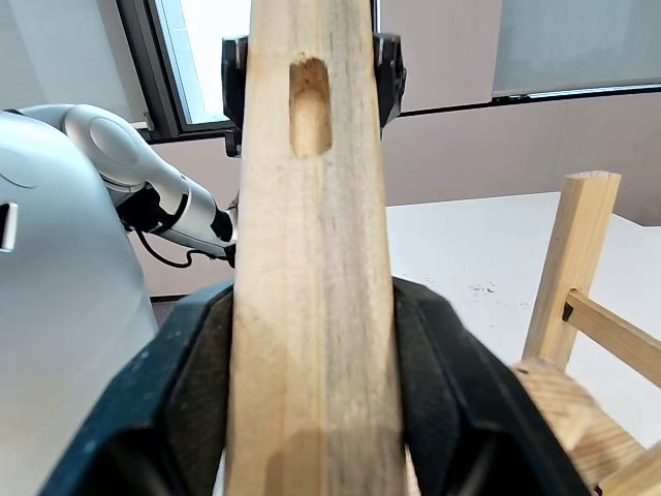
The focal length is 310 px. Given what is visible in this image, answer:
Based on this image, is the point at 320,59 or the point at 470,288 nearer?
the point at 320,59

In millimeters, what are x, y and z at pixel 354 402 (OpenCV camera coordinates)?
(7, 30, 70)

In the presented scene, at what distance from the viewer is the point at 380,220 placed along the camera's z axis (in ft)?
0.284

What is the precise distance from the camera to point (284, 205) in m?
0.087

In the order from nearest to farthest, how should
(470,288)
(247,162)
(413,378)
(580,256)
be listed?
(413,378) → (247,162) → (580,256) → (470,288)

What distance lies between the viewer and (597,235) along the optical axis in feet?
0.763

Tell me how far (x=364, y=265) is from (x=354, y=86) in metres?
0.058

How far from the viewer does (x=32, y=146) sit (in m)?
0.207

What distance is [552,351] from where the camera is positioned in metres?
0.263

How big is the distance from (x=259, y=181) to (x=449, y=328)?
0.064m

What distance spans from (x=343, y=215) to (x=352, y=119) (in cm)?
3.2

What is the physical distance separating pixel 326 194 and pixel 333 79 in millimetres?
40

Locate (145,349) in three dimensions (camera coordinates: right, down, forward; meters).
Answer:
(-0.036, 0.017, 0.063)

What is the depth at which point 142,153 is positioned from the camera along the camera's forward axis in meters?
0.309

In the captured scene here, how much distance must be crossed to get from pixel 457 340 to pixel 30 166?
26.6 centimetres

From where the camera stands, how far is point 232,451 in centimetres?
6.9

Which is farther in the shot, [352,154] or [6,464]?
[6,464]

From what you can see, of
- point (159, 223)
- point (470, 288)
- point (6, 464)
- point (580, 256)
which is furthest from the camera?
point (470, 288)

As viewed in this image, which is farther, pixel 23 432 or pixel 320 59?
pixel 23 432

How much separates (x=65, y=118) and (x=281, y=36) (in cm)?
25.9

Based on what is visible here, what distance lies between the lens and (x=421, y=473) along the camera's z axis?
0.063 m

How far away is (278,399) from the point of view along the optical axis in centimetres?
7.0

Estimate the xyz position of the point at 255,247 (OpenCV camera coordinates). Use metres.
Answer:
(-0.019, -0.005, 0.085)
